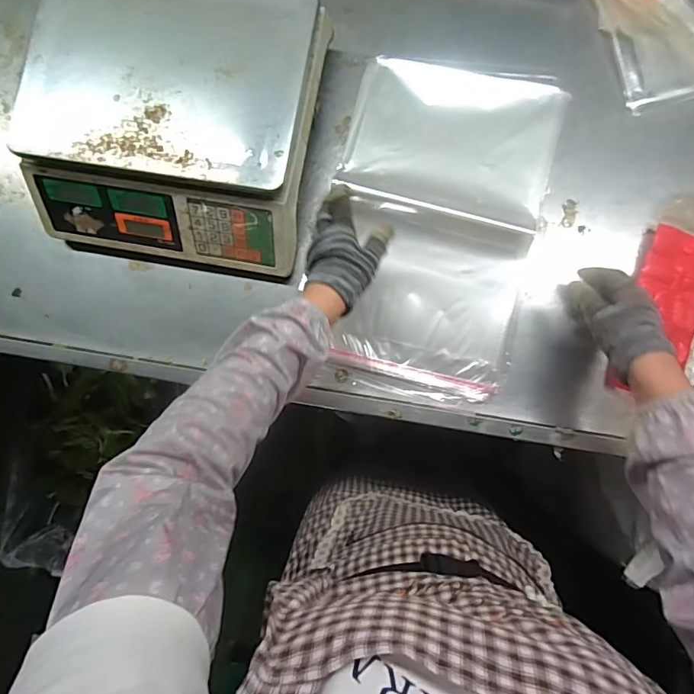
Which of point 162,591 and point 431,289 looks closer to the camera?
point 162,591

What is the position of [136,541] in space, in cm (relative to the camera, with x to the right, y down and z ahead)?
(-12.6, 11.7, 28.3)

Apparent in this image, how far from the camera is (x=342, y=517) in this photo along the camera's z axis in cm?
61.1

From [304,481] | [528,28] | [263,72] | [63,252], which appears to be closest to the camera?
[263,72]

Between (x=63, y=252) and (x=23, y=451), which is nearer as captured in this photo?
(x=63, y=252)

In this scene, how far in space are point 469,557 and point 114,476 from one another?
0.33 m

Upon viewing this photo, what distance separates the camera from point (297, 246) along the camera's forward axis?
582mm

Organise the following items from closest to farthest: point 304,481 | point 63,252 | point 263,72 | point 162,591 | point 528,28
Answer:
1. point 162,591
2. point 263,72
3. point 528,28
4. point 63,252
5. point 304,481

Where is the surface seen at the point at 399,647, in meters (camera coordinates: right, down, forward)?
(0.025, 0.144, 0.227)

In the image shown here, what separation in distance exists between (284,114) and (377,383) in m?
0.32

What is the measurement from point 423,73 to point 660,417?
0.48 m

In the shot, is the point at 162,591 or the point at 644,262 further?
the point at 644,262

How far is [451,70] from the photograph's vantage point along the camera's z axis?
57.5 cm

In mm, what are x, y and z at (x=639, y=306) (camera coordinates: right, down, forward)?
(274, -38, 431)

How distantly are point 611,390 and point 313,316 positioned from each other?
36.1 cm

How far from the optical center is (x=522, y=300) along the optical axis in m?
0.56

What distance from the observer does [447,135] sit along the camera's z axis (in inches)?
22.57

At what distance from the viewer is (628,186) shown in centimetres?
55.2

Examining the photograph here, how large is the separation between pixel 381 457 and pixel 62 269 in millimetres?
950

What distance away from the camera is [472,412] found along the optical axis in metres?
0.54

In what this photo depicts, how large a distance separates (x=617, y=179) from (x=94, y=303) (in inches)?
26.69

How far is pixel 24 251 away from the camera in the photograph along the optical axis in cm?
62.5

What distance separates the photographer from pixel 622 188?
1.816 feet
